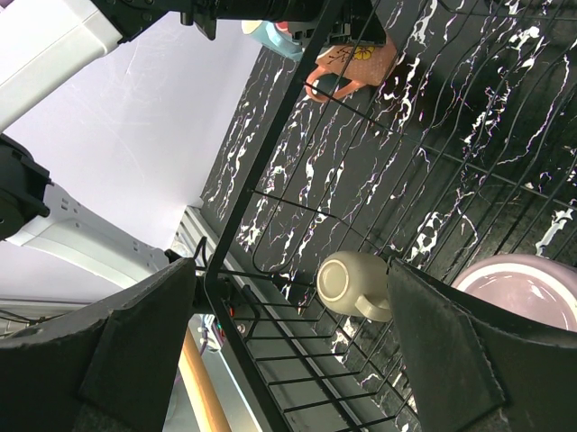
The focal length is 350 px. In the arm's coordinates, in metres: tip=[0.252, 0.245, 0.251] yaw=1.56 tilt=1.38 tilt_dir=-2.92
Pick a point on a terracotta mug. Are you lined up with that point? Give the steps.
Terracotta mug: at (370, 67)
Spot straight below the gripper: (502, 314)
Error right in the image ≈ -0.066 m
Error up in the image ≈ 0.292 m
Image right, in the arm's axes = (cos(yaw), sin(yaw)) = (cos(1.56), sin(1.56)) = (0.011, 1.000)
Image up, in the arm's axes = (-sin(yaw), cos(yaw)) = (-1.000, 0.011)
Move = error right × image right + error up × image up = -0.066 × (0.011, 1.000) + 0.292 × (-1.000, 0.011) = (-0.293, -0.063) m
Target = tip + move = (0.252, 0.245) + (-0.293, -0.063) = (-0.041, 0.182) m
Length of the move = √((-0.293)² + (-0.063)²) = 0.300 m
Lined up (within 0.02 m)? 0.300 ≥ 0.02, so no
